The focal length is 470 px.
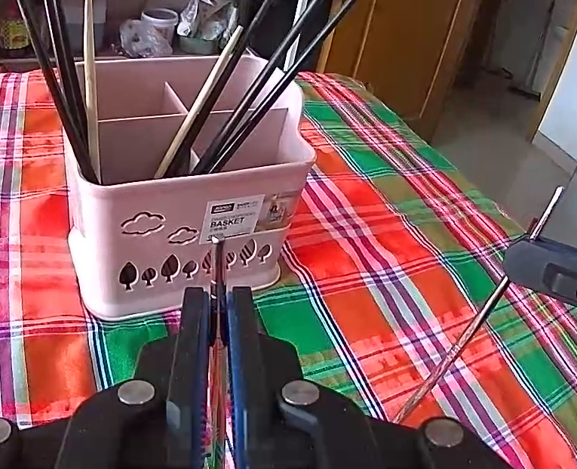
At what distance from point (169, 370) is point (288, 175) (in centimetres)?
20.6

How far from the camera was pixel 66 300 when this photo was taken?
11.18 inches

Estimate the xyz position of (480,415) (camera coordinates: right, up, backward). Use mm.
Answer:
(143, -133, -301)

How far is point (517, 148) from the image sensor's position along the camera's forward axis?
8.576 ft

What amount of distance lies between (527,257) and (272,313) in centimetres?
19.4

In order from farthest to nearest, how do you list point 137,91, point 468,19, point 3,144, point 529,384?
1. point 468,19
2. point 3,144
3. point 529,384
4. point 137,91

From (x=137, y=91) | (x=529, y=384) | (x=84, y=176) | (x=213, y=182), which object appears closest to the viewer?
(x=84, y=176)

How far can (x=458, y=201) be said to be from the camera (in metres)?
0.502

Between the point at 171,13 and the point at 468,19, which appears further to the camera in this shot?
the point at 468,19

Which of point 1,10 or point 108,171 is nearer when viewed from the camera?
point 108,171

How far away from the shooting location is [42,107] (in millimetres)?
452

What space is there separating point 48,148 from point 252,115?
0.893ft

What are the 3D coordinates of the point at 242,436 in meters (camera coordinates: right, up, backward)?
(-0.007, -0.036, -0.076)

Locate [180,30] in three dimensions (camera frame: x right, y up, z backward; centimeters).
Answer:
(-35.5, 68.8, -143.1)

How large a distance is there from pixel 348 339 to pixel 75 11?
4.474ft

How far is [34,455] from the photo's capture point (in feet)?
0.216

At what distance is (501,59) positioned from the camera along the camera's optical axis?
3.358 m

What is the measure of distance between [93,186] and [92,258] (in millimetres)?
61

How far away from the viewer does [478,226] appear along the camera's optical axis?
47.3 cm

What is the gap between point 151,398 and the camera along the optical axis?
0.079m

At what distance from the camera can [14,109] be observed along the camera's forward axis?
43.4 centimetres

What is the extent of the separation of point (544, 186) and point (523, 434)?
2407 millimetres

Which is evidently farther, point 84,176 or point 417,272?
point 417,272
